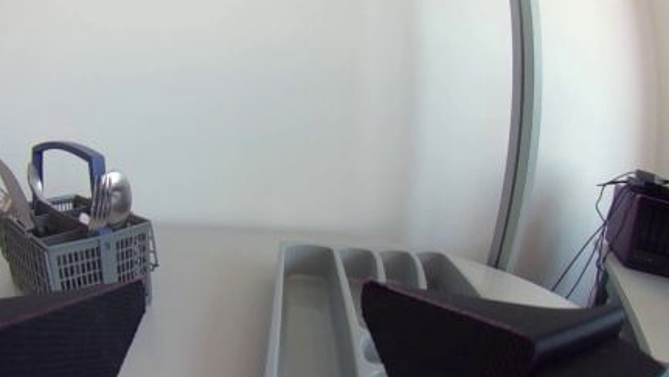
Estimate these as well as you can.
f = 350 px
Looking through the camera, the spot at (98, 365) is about 6 centimetres away.
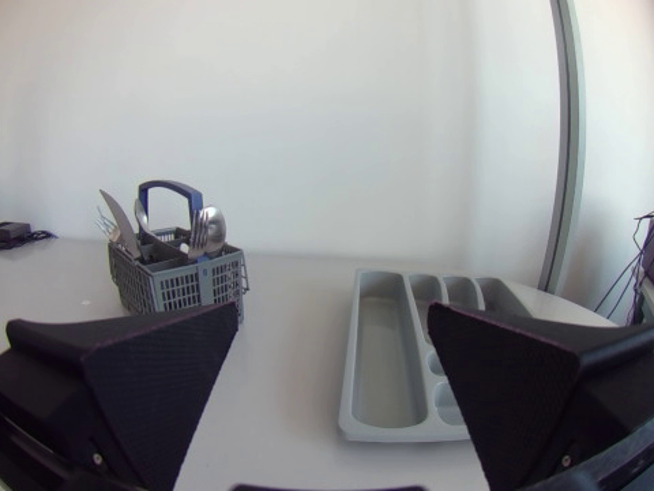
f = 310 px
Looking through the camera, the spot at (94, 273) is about 58 centimetres away.
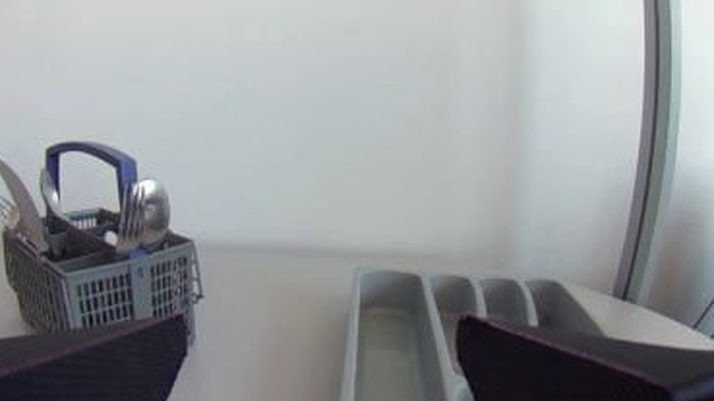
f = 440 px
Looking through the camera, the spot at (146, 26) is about 70 centimetres away.
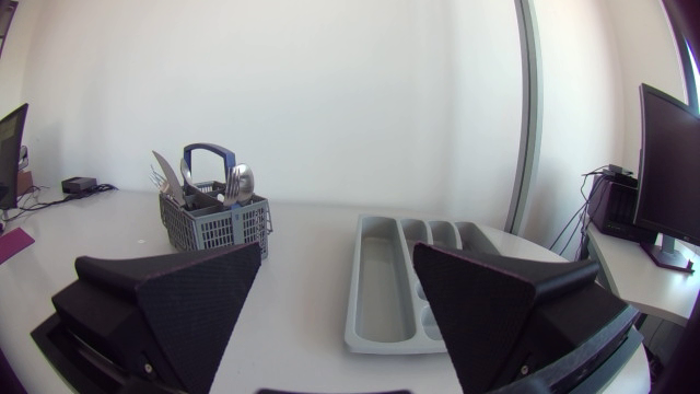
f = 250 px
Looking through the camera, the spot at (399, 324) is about 30 centimetres away.
